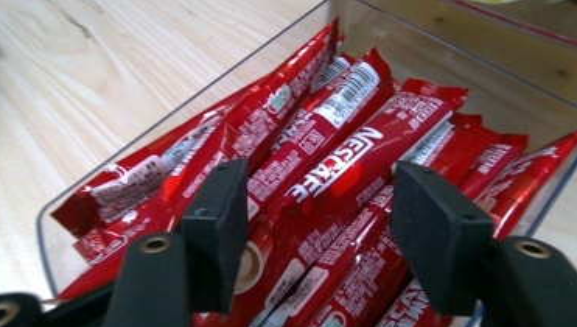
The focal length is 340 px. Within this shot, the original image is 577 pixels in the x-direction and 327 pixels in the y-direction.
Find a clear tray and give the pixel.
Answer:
(58, 231)

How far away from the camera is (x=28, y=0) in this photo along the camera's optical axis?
11.97 inches

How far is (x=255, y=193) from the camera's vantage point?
0.12 meters

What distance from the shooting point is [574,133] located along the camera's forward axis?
0.12 meters

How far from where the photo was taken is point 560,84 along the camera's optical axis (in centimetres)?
11.7

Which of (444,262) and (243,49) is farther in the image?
(243,49)

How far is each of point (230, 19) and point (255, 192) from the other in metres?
0.22

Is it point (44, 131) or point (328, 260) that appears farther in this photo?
point (44, 131)

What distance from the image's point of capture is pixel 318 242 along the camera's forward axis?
0.354ft

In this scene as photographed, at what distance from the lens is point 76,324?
60mm

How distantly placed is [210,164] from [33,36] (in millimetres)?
262

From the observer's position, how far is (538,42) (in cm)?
11.4

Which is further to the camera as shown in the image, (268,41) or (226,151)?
(268,41)

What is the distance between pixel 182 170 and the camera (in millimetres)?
117

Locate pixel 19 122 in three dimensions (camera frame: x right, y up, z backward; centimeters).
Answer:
(-17.7, 2.7, -21.9)

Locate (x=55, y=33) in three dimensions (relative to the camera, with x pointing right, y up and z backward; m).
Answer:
(-0.193, 0.108, -0.276)

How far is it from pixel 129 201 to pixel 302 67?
84 millimetres

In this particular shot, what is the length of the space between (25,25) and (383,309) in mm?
348
